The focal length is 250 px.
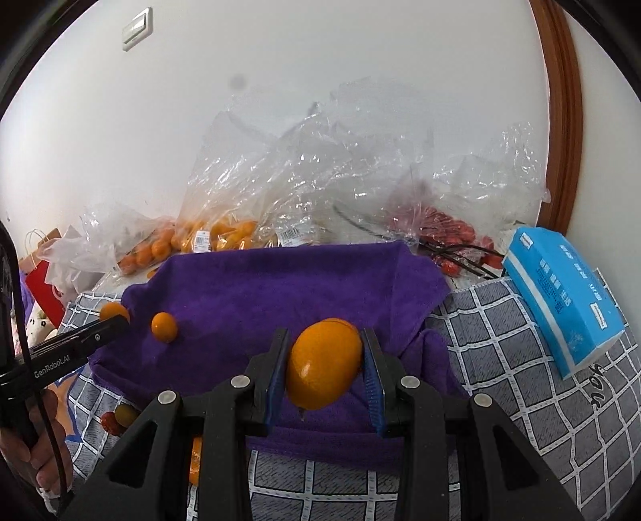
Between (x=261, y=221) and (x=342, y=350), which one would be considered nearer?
(x=342, y=350)

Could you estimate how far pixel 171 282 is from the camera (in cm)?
29.7

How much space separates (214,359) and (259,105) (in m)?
0.368

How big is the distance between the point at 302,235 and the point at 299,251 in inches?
1.29

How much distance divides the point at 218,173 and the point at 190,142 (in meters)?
0.124

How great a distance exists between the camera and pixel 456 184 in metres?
0.315

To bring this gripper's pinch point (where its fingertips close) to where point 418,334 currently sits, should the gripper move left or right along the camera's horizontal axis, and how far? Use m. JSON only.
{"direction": "right", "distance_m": 0.071}

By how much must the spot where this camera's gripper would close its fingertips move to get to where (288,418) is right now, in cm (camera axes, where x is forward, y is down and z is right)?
(3.1, 7.2, -2.8)

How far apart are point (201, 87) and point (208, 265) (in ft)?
1.032

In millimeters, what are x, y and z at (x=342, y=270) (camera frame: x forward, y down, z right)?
(279, -3, 20)

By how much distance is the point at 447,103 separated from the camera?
28.7 centimetres

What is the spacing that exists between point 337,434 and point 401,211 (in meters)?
0.225

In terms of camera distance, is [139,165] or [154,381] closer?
[154,381]

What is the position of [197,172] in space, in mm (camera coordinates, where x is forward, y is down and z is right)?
(329, -157, -201)

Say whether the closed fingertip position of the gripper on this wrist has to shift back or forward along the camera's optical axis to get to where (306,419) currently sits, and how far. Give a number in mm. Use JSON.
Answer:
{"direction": "forward", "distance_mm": 29}

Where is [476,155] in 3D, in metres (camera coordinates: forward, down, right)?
(0.315, -0.192, 0.248)

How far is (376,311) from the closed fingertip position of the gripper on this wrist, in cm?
11.8

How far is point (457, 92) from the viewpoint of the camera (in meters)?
0.271

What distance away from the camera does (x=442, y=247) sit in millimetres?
276

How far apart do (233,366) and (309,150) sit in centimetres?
24.3

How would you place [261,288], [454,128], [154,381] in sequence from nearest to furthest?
[154,381]
[261,288]
[454,128]

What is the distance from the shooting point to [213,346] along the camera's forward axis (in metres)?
0.223

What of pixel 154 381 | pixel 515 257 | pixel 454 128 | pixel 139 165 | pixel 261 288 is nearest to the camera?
pixel 154 381

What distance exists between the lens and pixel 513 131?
23.3 centimetres

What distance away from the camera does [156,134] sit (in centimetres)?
34.2

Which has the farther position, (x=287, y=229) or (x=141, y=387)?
(x=287, y=229)

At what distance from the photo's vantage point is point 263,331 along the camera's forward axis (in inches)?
9.18
